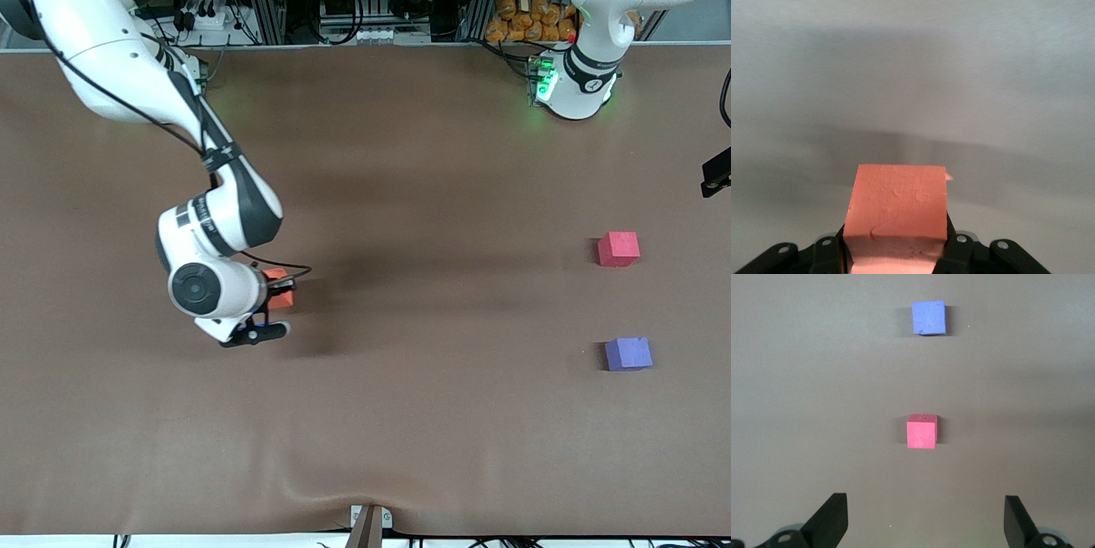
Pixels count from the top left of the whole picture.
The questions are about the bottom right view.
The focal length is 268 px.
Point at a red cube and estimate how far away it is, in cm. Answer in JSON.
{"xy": [922, 431], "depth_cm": 56.8}
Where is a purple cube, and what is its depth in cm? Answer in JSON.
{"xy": [928, 317], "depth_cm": 51.1}
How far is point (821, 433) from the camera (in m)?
0.64
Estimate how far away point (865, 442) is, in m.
0.64
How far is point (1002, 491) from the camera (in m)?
0.66
